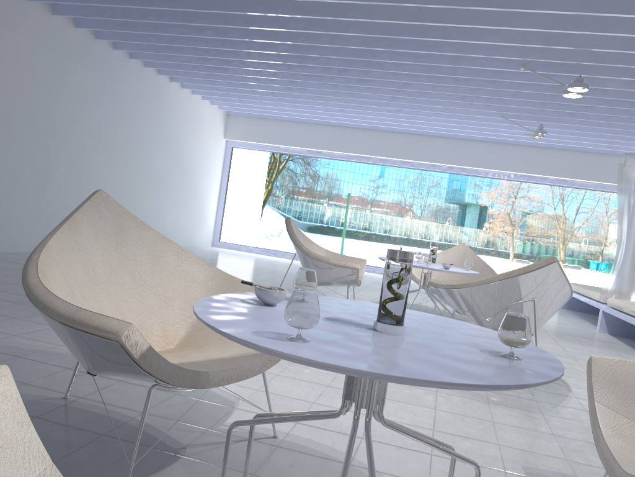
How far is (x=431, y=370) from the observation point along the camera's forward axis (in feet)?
3.08

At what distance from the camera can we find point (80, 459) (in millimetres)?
1543

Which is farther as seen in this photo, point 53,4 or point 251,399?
point 53,4

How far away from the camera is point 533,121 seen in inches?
283

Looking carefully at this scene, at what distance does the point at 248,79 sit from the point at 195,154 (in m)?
2.19

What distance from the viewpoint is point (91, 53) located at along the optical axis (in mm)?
6305

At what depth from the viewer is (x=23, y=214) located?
5.68 metres

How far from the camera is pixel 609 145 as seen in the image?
26.1 feet

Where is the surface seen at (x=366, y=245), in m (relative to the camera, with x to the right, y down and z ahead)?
(1.01, 0.15, 11.27)

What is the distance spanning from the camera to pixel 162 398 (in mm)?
2109

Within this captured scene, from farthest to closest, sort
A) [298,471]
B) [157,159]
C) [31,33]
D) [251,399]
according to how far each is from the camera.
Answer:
[157,159] → [31,33] → [251,399] → [298,471]

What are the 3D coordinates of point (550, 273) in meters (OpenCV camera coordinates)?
(1.42, 0.21, 3.35)

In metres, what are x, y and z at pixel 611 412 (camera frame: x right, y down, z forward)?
(0.83, 0.49, 1.55)

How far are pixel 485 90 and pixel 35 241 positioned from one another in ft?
17.3

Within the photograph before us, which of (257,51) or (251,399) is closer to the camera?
(251,399)

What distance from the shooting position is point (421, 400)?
2.57 m

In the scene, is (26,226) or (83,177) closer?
(26,226)

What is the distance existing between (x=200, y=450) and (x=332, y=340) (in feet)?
2.90

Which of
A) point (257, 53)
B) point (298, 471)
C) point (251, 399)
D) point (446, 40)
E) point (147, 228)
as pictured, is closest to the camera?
point (298, 471)

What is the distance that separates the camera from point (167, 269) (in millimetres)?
2013

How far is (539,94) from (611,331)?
2.73 meters

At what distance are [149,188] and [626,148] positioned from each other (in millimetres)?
7051

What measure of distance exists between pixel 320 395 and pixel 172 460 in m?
0.91
